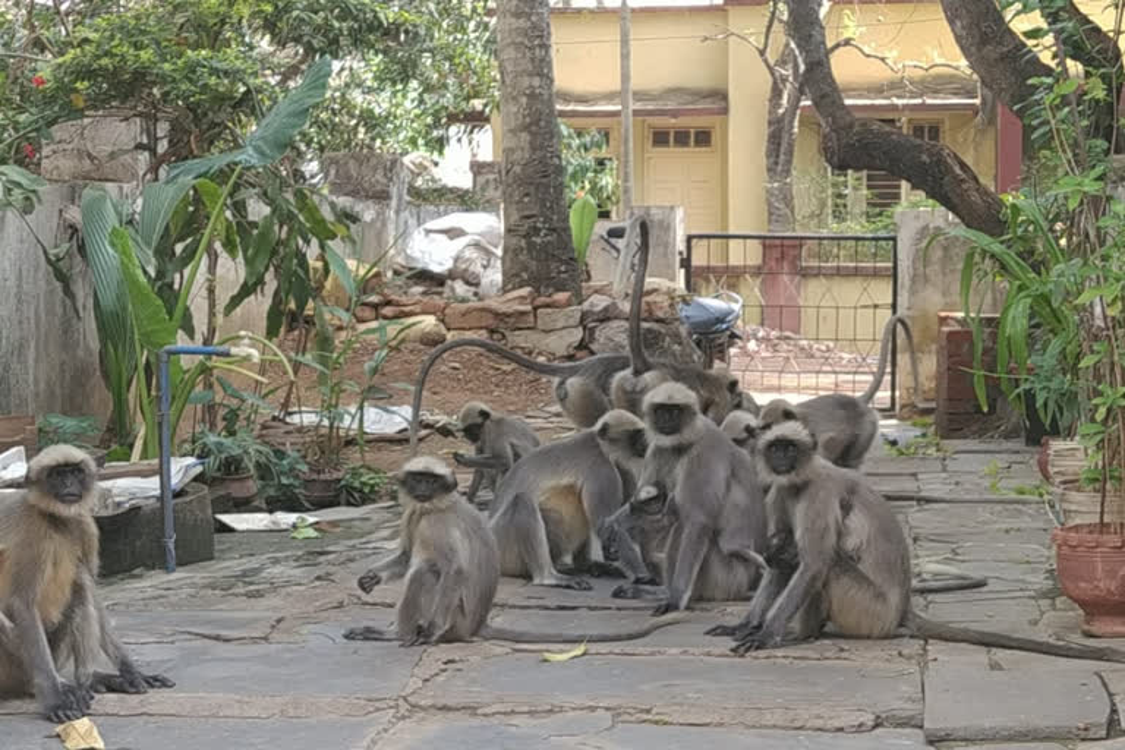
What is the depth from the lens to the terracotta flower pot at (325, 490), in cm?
900.0
